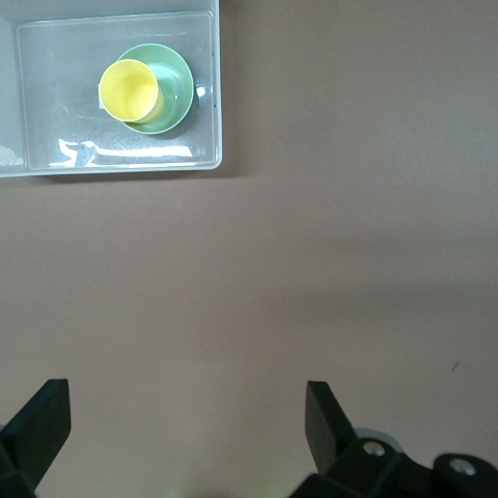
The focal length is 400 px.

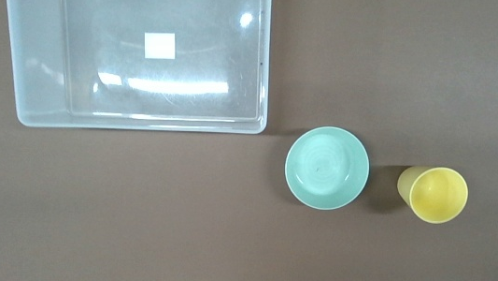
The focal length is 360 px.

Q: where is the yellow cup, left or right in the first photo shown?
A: Left
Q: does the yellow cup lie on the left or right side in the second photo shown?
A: Right
